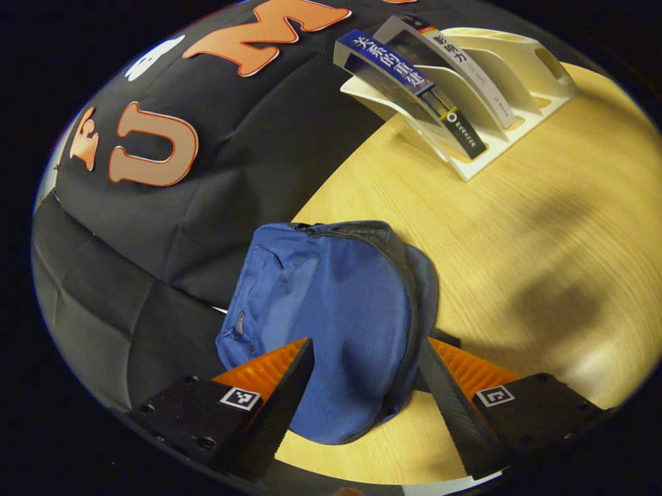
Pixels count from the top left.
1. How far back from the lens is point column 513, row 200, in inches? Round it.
around 7 inches
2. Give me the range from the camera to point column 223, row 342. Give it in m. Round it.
around 0.35 metres
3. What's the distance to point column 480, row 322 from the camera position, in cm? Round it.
around 15 centimetres
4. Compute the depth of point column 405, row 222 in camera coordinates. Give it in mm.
around 302 millimetres
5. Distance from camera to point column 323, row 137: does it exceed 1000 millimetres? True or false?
false
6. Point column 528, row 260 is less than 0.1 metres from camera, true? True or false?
false
